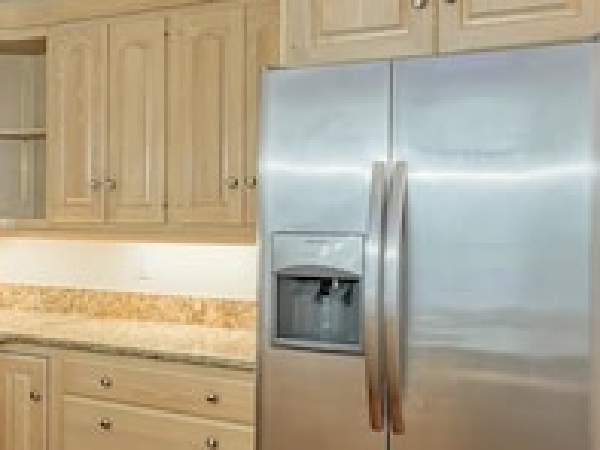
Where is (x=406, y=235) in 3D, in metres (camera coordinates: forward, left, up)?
(2.55, -0.27, -0.03)

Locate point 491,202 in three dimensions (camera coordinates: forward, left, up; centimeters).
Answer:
(247, -47, 6)

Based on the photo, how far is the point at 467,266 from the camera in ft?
8.18

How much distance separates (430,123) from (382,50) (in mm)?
313

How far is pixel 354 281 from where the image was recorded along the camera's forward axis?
2669 millimetres

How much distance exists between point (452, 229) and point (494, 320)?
0.25m

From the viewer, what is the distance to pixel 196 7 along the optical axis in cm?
349

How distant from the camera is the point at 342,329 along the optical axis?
2.70 m

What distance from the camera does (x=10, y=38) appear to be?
3813 mm

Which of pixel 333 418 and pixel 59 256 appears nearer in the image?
pixel 333 418

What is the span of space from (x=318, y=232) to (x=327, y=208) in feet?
0.24

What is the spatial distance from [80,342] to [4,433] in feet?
1.67

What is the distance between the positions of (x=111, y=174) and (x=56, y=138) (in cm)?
32

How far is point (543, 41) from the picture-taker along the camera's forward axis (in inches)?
100

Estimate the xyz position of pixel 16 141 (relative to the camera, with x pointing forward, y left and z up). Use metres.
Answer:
(4.01, 1.25, 0.37)

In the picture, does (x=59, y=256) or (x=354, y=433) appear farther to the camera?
(x=59, y=256)

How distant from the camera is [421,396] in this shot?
256 centimetres

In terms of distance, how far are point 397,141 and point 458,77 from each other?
226mm

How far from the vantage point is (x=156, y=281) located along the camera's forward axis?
3.94 meters

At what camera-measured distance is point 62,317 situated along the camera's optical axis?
13.3 ft
